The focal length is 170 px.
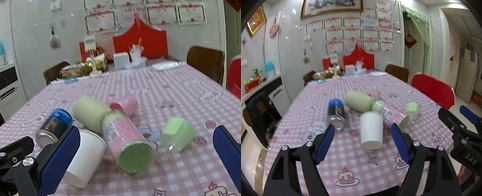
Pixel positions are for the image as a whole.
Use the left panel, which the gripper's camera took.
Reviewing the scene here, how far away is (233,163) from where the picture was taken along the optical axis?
0.074m

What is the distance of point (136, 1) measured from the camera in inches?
49.38

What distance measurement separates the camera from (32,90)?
1.597 metres

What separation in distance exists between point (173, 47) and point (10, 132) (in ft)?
4.532

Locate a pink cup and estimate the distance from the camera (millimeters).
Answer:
(126,105), 434 millimeters

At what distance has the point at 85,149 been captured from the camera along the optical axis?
10.72 inches

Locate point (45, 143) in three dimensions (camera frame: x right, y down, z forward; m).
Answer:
(-0.169, 0.103, 0.338)

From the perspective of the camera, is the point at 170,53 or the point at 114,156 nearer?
the point at 114,156

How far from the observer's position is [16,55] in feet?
4.783

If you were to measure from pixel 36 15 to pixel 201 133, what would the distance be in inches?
64.21

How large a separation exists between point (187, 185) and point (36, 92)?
1709mm

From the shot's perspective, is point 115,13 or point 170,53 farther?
point 170,53

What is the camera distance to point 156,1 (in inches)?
49.01

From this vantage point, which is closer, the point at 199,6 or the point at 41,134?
the point at 41,134

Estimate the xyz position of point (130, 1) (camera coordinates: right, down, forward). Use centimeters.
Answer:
(6.3, -82.1, 125.5)

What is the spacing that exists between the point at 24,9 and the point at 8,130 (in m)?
1.381

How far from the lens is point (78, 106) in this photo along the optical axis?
1.384 feet

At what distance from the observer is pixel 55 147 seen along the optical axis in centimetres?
9.2
